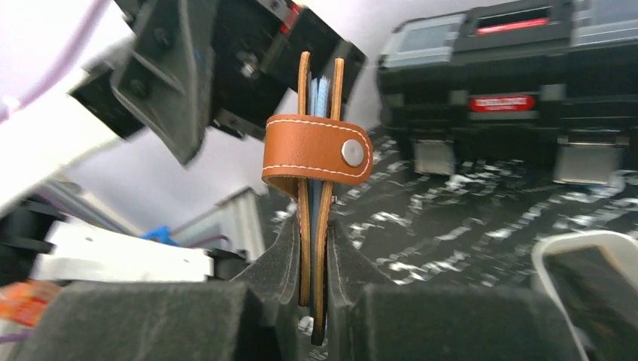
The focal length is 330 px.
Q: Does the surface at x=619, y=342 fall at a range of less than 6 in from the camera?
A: no
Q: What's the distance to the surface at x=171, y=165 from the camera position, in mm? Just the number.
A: 703
